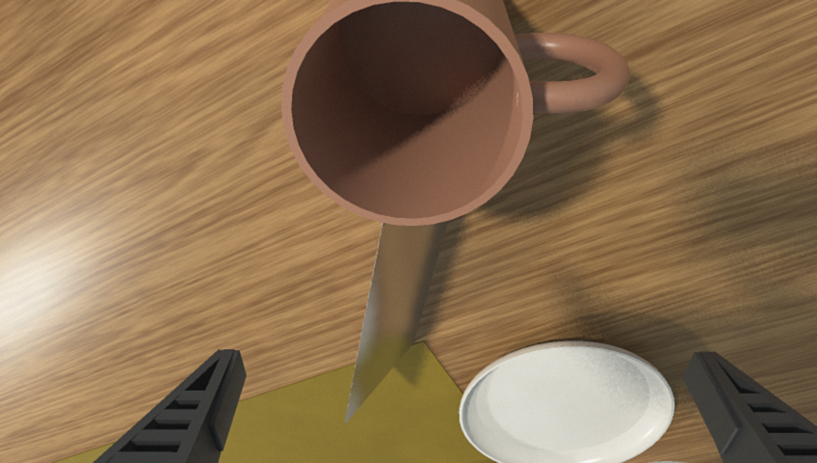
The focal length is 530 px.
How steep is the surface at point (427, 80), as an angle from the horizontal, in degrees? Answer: 0
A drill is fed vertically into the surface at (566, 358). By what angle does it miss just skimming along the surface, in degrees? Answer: 90
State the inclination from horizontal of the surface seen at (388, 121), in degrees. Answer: 90
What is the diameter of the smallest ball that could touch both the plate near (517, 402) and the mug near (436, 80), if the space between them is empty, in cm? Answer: 15.6
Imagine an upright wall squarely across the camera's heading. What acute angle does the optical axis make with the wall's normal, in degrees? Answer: 54
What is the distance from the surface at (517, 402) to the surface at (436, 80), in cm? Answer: 23.6
